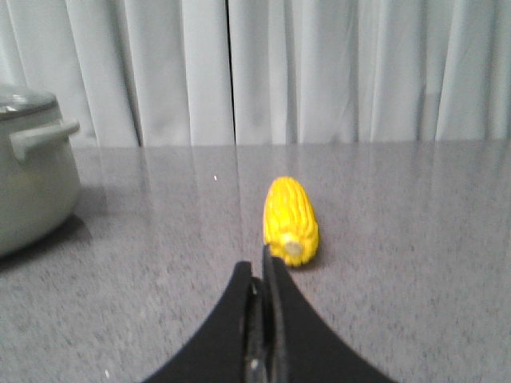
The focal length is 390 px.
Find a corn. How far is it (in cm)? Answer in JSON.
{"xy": [290, 225], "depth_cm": 34.6}
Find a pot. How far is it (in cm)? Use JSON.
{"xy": [40, 181], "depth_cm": 39.2}
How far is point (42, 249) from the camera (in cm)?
41.3
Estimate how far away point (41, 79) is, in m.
0.765
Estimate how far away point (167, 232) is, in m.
0.438
